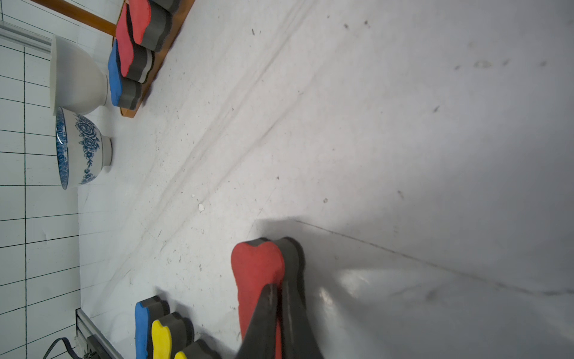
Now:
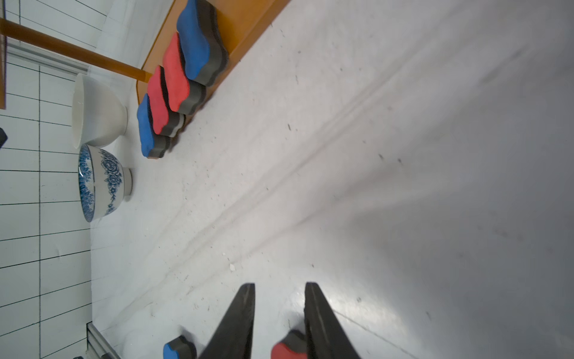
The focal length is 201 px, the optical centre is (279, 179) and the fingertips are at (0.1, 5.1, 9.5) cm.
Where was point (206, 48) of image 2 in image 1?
out of view
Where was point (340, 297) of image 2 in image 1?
[306, 204]
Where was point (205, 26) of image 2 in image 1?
out of view
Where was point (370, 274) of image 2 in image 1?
[338, 167]
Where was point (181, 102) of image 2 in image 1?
[144, 30]
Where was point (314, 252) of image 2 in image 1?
[279, 163]
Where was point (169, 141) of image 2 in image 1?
[140, 89]
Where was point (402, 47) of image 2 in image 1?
out of view
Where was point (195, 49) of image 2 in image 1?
out of view
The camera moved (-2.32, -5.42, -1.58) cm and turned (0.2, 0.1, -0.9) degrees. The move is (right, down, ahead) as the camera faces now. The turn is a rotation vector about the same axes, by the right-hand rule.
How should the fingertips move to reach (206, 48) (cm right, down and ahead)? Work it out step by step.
Same point in image 1: out of view, so can't triangulate
Depth by eye ≈ 16.8 cm
Right of the camera ≈ -6.1 cm
Down from the camera ≈ -10.3 cm
From the fingertips = (right, down, depth) − fingertips = (-6.1, -10.3, 16.8) − (0.1, 5.1, 9.5) = (-6.2, -15.4, 7.3) cm
Between the fingers? no
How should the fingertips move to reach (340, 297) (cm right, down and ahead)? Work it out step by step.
Same point in image 1: (306, 204)
Lens distortion: small
With the camera's turn undone = (306, 204) rotated by (-0.2, -0.1, 0.9) degrees = (305, 205)
Parallax in y = 205 − 297 = -92 px
Pixels from centre = 205 − 179 = 26 px
Depth = (focal length × move down − pixels from centre × move ahead) ÷ parallax = (201 × (-5.42) − 26 × (-1.58)) ÷ (-92) = (-1089.42 − (-41.08)) ÷ (-92) = -1048.34 ÷ (-92) = 11.4 cm
Right of the camera ≈ 3.5 cm
Down from the camera ≈ 6.2 cm
From the fingertips = (right, down, depth) − fingertips = (3.5, 6.2, 11.4) − (0.1, 5.1, 9.5) = (3.4, 1.1, 1.9) cm
Between the fingers? no
